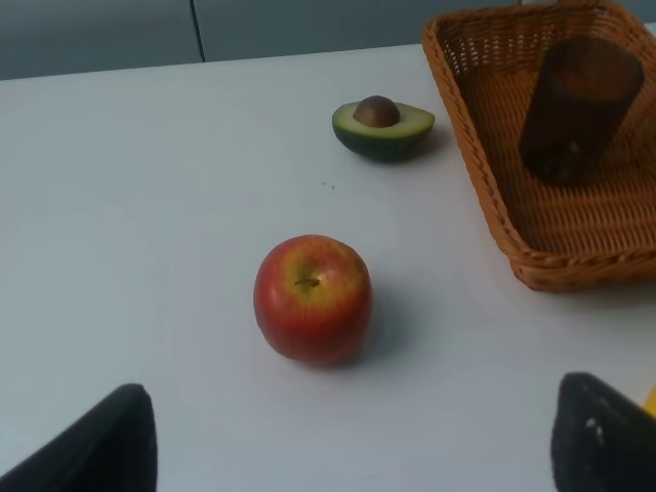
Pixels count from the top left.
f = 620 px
I need to know: is the point near (133, 205) over 100 centimeters from the camera? Return JSON. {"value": false}
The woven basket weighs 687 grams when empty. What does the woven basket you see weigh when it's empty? The woven basket weighs 687 grams when empty.
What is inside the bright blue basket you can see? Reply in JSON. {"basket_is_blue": false, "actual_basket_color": "brown", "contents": "a dark brown cylindrical object"}
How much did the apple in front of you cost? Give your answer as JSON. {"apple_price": null, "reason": "The price can't be told from the photo."}
Is the dark brown cylinder near (574, 108) further back in the scene than point (87, 171)? Return JSON. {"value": false}
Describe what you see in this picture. A red apple and a halved avocado with its pit sit on a white surface, next to a brown woven basket holding a dark cylindrical object, with two dark gripper fingers at the bottom of the view.
